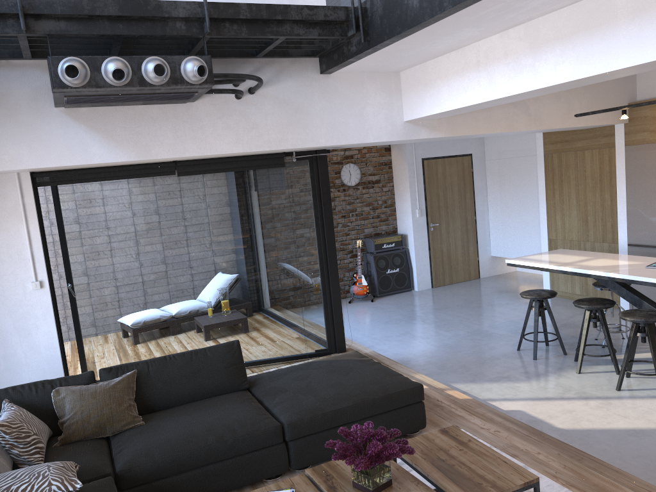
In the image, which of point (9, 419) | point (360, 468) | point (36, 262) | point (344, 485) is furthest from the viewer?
point (36, 262)

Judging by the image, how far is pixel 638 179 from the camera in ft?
21.4

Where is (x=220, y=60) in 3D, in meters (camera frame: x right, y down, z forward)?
(-0.86, -1.55, 4.54)

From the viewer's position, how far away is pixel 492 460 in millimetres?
2739

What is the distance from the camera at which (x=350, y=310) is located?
841cm

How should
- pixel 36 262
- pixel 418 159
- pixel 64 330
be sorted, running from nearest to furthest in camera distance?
pixel 36 262, pixel 64 330, pixel 418 159

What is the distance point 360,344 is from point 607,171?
3.64m

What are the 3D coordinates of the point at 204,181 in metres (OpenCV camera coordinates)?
(-1.18, -0.70, 5.43)

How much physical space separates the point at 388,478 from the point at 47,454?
1.99 metres

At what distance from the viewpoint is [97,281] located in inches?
213

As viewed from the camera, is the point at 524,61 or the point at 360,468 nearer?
the point at 360,468

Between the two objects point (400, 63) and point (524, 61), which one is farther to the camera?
point (400, 63)

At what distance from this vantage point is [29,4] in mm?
3328

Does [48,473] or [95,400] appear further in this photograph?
[95,400]

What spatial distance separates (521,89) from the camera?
3.92 m

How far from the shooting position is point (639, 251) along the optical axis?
6654 millimetres

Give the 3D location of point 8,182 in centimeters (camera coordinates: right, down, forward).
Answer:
(-244, -55, 434)

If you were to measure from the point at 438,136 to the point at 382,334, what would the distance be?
265cm

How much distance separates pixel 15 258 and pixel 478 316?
5.35 m

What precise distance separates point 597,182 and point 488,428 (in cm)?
443

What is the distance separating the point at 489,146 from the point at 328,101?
528 cm

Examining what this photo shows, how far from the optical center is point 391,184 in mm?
9426

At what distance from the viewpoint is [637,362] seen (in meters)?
4.85
